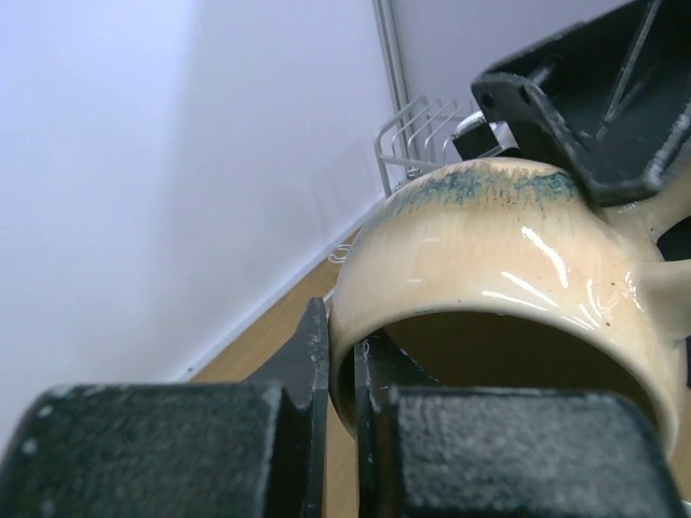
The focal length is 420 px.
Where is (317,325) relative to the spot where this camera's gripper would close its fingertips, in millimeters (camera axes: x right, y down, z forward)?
(-6, 1, -33)

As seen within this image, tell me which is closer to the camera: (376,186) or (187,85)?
(187,85)

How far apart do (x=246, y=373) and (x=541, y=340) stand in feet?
1.959

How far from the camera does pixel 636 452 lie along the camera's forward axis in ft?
0.104

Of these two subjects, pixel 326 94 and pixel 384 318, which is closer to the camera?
pixel 384 318

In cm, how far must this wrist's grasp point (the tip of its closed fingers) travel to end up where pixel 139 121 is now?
53.6

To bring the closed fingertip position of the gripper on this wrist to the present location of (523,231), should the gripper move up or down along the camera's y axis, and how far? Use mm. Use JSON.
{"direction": "up", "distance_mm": 23}

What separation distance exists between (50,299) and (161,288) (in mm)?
145

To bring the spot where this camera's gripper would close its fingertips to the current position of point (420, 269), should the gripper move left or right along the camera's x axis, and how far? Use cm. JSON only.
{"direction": "right", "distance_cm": 1.9}

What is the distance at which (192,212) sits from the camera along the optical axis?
65.2 cm

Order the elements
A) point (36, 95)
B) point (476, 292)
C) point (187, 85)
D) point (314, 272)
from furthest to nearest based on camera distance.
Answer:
point (314, 272) → point (187, 85) → point (36, 95) → point (476, 292)

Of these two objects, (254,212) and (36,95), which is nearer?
(36,95)

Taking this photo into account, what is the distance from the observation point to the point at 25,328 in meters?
0.530

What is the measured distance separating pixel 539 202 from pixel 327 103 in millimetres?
745

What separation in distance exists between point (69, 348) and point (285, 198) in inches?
16.16

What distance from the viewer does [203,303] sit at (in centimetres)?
71.0

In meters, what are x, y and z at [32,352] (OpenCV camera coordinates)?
(-0.410, 0.126, 0.543)

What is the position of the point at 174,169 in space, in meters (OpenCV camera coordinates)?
(-0.253, -0.127, 0.615)

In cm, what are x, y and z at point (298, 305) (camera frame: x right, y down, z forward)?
(-8.9, 8.9, 76.7)

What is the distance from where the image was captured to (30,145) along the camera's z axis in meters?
0.486

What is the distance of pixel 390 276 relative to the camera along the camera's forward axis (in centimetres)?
10.1

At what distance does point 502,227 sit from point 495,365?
0.241ft

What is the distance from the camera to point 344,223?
918 millimetres

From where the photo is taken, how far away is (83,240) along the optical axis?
552mm

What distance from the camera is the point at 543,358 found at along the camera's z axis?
0.470ft

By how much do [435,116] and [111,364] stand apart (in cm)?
73.9

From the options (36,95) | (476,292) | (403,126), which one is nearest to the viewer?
(476,292)
